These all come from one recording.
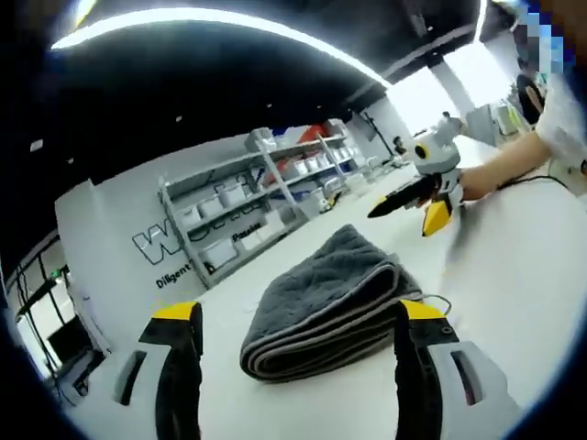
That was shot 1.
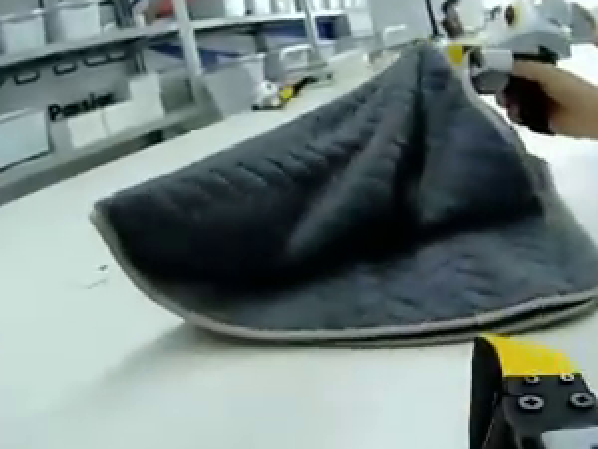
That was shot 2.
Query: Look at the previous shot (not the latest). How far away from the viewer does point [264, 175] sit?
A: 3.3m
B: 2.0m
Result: A: 3.3m
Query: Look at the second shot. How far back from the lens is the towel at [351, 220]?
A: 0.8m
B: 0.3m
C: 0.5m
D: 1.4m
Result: B: 0.3m
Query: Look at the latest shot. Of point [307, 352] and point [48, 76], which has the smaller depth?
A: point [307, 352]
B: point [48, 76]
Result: A: point [307, 352]
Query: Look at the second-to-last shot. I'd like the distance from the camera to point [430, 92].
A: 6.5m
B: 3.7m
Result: B: 3.7m
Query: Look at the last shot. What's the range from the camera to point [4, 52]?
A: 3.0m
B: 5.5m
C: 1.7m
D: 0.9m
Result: C: 1.7m
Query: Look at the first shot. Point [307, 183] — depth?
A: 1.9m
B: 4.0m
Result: B: 4.0m
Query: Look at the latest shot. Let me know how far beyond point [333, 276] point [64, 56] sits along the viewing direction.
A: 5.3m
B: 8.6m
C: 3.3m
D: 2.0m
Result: D: 2.0m
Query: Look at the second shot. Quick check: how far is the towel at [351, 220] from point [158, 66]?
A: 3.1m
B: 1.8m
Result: A: 3.1m
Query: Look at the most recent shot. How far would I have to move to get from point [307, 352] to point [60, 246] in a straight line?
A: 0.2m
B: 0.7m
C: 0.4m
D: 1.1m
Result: C: 0.4m
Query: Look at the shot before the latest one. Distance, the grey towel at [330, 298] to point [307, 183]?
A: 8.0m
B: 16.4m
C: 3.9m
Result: C: 3.9m
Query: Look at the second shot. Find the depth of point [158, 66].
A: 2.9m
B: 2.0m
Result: A: 2.9m
